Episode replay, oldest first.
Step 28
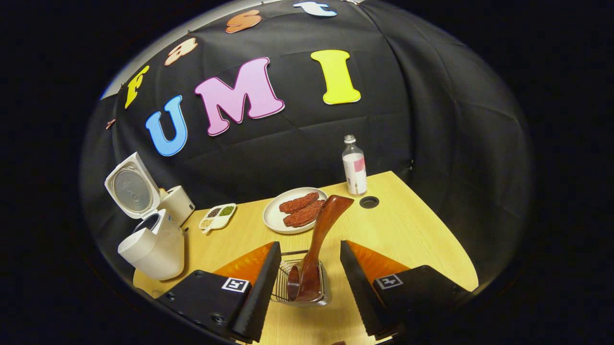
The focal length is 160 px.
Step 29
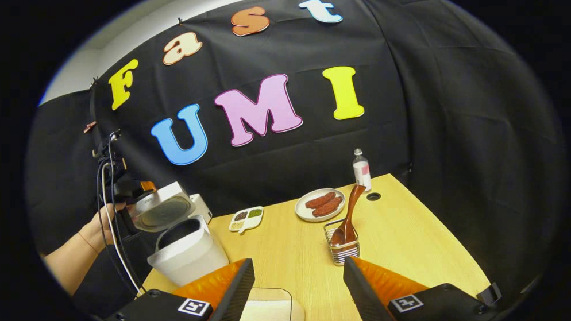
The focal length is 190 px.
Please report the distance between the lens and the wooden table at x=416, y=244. 33 cm
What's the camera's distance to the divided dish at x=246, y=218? 75 cm
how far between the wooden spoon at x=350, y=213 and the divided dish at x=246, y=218 49 cm
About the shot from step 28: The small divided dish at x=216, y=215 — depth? 51 cm
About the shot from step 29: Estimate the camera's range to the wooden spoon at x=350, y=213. 42 cm
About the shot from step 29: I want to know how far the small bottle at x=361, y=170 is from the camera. 63 cm
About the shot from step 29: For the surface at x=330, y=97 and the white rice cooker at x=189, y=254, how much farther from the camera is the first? 41 cm
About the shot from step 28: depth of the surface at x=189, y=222 52 cm
